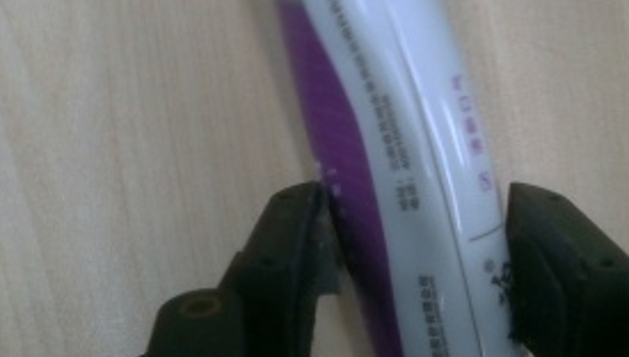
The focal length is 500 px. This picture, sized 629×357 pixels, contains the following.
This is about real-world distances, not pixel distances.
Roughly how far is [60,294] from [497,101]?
0.110 meters

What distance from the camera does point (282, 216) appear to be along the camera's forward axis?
8.4 centimetres

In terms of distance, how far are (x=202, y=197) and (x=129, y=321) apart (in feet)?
0.111

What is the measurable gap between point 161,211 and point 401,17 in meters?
0.073

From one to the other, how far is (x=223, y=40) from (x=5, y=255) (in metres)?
0.069

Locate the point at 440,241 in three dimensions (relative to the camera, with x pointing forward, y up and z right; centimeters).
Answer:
(7.3, -0.9, 1.9)

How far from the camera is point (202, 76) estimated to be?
0.373 feet

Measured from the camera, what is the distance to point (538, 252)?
0.075 metres

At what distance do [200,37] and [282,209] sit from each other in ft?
0.160

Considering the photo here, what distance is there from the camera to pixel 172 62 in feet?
0.374

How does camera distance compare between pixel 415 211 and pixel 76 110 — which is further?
pixel 76 110

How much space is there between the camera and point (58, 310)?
0.395 ft

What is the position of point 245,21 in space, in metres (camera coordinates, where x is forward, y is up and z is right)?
(0.112, 0.034, -0.015)

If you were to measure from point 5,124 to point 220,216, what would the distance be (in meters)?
0.051

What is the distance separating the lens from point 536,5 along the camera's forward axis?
4.27 inches

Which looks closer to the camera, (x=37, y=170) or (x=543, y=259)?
(x=543, y=259)

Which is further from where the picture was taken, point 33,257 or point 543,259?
point 33,257

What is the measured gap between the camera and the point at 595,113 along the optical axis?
0.110 metres

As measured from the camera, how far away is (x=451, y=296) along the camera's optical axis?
76 millimetres

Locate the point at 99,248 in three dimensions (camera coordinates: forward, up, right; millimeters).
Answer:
(119, -16, -49)

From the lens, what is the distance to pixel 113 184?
11.7 cm
